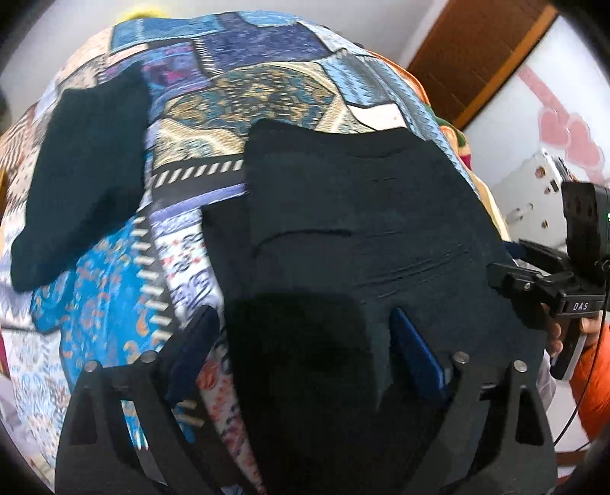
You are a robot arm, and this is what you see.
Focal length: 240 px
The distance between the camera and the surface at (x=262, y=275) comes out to 11 cm.
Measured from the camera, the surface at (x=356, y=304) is 11 cm away.
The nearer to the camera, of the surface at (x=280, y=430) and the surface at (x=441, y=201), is the surface at (x=280, y=430).
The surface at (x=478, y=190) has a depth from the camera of 30 cm.
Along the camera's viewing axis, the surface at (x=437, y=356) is 7 cm out.
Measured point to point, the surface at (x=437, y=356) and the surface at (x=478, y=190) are 35 cm apart.
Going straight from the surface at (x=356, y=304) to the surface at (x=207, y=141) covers 18 cm.
